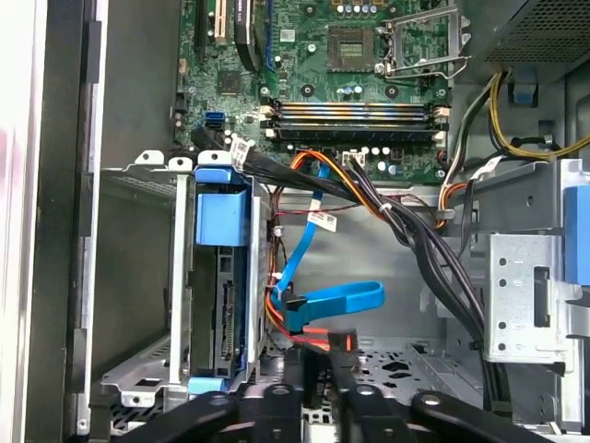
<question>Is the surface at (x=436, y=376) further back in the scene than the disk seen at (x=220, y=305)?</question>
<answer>yes</answer>
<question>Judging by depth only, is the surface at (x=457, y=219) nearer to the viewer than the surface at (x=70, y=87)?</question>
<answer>no</answer>
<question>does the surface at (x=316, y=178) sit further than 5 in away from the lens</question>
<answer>yes</answer>
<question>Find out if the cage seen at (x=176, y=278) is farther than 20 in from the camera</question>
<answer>no</answer>
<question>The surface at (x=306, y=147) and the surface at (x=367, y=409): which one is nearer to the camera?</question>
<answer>the surface at (x=367, y=409)</answer>
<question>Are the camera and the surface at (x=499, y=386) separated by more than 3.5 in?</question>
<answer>yes</answer>
